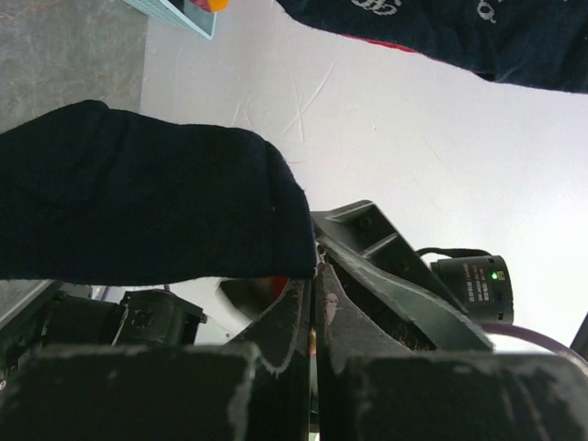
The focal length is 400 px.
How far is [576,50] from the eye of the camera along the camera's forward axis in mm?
186

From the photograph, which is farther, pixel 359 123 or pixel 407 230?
pixel 407 230

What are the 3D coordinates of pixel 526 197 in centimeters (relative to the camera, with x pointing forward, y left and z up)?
(72.1, -44.0, 4.4)

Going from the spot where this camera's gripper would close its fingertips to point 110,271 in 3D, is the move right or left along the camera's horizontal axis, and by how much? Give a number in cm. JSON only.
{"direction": "left", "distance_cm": 7.2}

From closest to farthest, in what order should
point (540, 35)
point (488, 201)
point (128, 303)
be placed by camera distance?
point (540, 35) → point (128, 303) → point (488, 201)

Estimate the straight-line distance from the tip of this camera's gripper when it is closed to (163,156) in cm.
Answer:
7.3

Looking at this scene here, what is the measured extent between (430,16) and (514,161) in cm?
62.5

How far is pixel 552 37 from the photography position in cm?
18.3

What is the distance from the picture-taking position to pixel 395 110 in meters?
0.66

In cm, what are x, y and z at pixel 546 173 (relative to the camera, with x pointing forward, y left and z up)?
(70.7, -46.9, 8.8)

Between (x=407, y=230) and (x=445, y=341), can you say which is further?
(x=407, y=230)

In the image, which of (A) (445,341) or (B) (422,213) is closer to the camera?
(A) (445,341)

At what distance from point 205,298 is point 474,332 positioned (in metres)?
0.63

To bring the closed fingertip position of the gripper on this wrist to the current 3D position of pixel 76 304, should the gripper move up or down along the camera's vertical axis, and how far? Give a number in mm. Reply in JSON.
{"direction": "down", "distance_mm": 66}

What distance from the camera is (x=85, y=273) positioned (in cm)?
14.3

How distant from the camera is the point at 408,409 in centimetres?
3.0

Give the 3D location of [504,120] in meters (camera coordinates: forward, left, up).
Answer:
(0.672, -0.370, 0.175)

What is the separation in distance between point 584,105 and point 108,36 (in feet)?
2.47

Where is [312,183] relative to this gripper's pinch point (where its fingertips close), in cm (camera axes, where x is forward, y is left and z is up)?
(55.0, -2.6, 8.4)

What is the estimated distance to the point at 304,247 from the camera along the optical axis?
141 millimetres

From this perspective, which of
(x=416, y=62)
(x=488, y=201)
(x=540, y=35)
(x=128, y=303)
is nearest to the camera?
(x=540, y=35)

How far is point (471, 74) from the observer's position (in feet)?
2.12

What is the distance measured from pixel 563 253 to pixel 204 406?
0.93m

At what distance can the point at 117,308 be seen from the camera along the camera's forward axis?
42.2cm

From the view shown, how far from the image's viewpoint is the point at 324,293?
109mm

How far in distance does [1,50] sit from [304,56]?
16.84 inches

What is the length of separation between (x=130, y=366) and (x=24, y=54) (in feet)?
1.21
